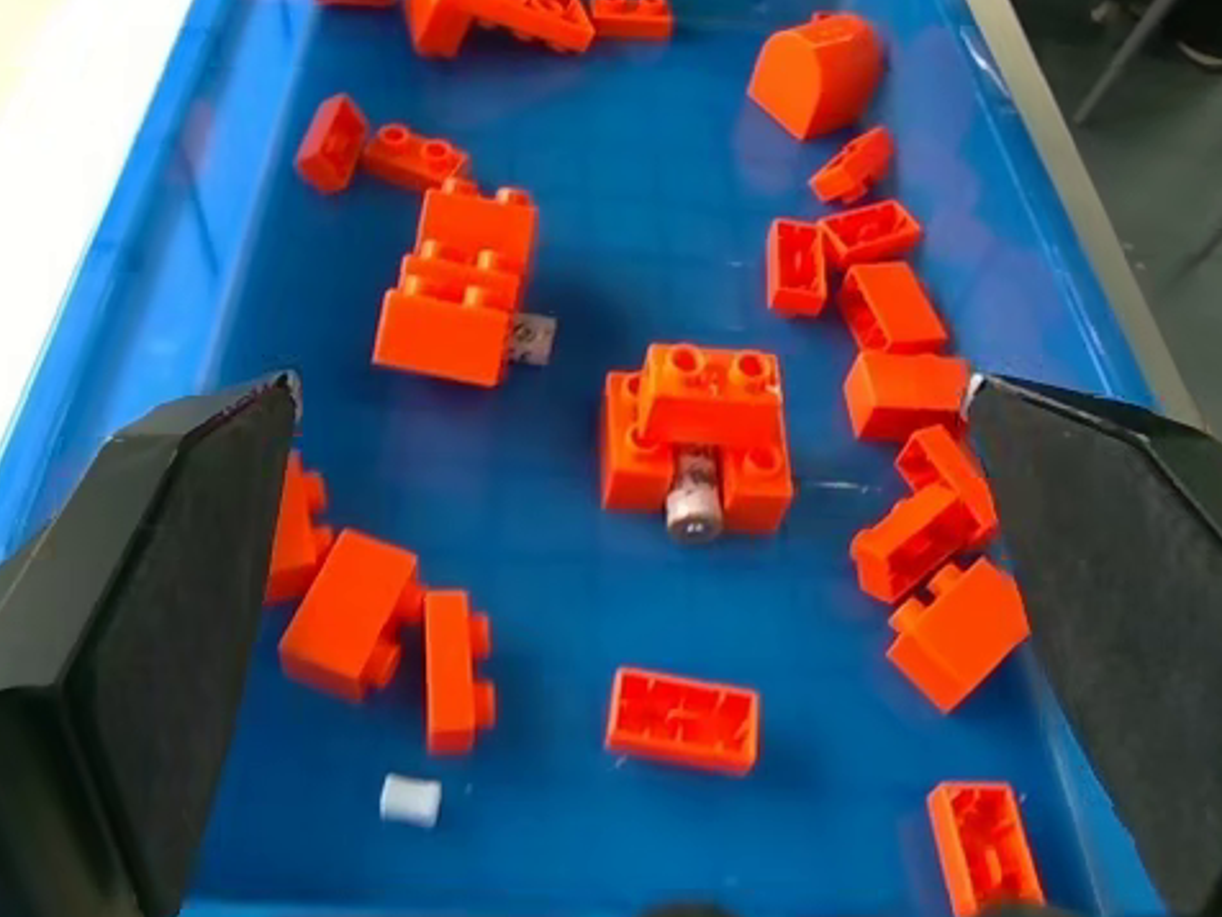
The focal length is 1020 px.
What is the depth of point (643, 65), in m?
0.364
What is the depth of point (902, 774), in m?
0.209
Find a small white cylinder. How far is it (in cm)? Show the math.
Location: (694, 520)
Opposite edges: (694, 448), (694, 543)
Size in the image = 543 − 448 = 95 px
True size ≈ 2.2 cm
Depth = focal length × true size ÷ size in the image = 1020 × 2.2 ÷ 95 = 23.6 cm
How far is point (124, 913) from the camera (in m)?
0.068
